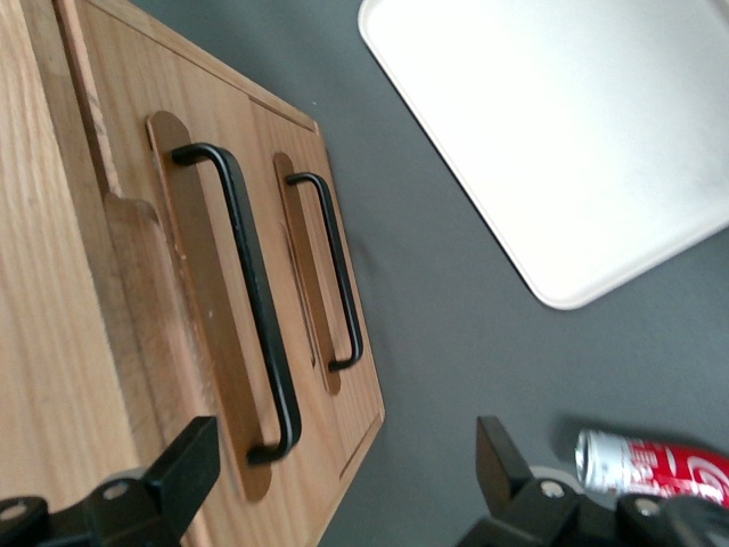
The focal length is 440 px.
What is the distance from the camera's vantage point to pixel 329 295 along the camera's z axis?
0.39 meters

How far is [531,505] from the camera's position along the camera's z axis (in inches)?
3.54

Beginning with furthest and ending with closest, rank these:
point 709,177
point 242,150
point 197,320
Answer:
point 709,177
point 242,150
point 197,320

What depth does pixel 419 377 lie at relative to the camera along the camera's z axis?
1.627 ft

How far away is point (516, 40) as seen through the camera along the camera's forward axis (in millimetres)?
428

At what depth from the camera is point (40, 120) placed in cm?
17.0

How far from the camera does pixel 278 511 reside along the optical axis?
9.90 inches

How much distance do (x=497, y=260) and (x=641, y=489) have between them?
0.821 feet

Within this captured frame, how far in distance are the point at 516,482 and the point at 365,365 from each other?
1.222 ft

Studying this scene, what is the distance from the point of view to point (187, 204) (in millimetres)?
223

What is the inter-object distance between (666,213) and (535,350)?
0.18 m

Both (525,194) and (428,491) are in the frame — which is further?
(428,491)

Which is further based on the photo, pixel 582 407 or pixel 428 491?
pixel 428 491

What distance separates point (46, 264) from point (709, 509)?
234 mm

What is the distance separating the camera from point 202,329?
215mm

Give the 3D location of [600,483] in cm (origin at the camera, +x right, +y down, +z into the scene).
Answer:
(21.9, 19.9, 41.2)

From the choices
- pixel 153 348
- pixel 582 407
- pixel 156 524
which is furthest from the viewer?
pixel 582 407

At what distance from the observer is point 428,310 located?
0.48 meters

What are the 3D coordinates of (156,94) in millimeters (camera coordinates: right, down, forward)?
(-110, -93, 226)

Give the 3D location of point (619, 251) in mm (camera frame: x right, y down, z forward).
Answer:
(244, -22, 426)

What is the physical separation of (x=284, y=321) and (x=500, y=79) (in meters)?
0.32

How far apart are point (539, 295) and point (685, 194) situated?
0.16 metres
